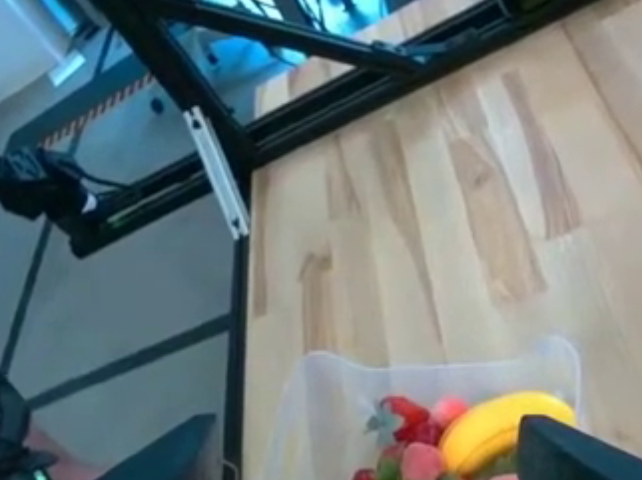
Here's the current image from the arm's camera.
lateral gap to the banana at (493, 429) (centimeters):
right: 9.3
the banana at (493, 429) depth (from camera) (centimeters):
40.9
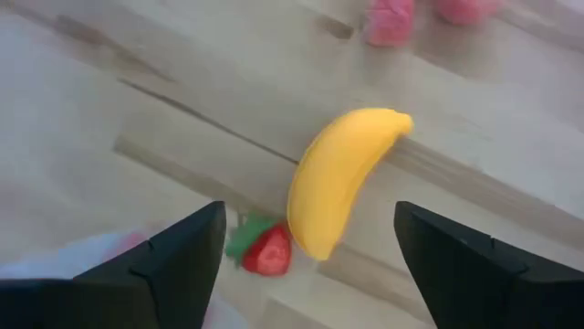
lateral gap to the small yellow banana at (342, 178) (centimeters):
right: 1.5
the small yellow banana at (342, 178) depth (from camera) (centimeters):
15.2
